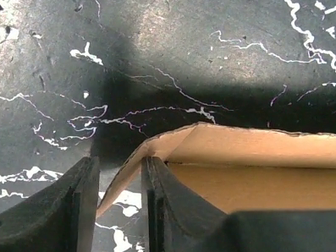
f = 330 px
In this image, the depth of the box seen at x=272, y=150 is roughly 186 mm.
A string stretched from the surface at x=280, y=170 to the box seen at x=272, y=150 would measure 16 mm.
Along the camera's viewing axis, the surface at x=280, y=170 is 194 mm out.
